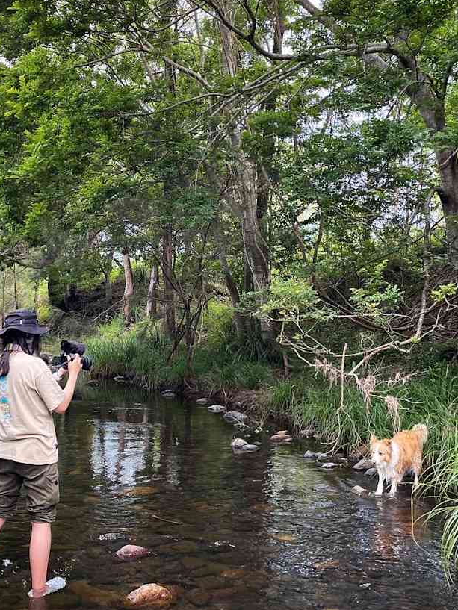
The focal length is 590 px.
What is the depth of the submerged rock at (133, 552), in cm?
519.1
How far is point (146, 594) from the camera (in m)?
4.355
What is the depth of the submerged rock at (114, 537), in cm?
562.1
